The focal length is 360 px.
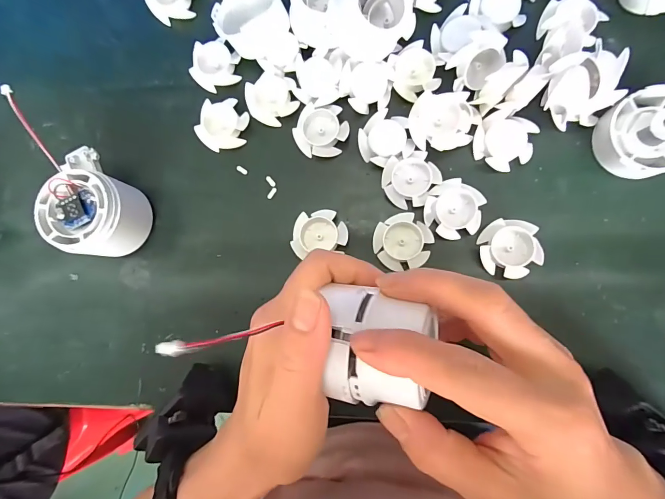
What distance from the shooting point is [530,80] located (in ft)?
0.767

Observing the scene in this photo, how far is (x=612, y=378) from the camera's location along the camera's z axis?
0.211 metres

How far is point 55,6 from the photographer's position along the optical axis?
316 millimetres

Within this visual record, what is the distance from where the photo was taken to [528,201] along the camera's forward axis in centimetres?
25.8

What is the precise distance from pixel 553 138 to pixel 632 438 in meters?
0.192

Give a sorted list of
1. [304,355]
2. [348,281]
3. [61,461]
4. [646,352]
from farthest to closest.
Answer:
[61,461] > [646,352] > [348,281] > [304,355]

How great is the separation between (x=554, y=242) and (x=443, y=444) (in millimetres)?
173

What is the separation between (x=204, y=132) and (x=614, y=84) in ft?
0.936

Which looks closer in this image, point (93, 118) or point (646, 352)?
point (646, 352)

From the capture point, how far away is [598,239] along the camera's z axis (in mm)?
249

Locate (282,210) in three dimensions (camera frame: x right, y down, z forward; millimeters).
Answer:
(-40, -31, 282)

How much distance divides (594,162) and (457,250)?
11.3 centimetres

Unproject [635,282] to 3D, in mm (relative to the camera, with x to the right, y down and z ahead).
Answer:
(203, 22, 241)

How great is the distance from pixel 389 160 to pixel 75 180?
0.221 m

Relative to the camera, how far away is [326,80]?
0.268 meters

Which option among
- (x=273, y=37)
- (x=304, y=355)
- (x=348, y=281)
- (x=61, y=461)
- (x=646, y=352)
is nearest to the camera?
(x=304, y=355)

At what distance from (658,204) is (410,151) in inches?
6.76

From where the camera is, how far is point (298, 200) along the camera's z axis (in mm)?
281

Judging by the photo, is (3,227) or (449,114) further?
(3,227)

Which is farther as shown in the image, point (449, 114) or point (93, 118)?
point (93, 118)

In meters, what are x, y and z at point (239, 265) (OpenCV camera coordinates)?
(-0.073, 0.012, 0.281)

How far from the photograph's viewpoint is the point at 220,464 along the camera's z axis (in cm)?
18.4

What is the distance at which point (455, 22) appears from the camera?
260 mm
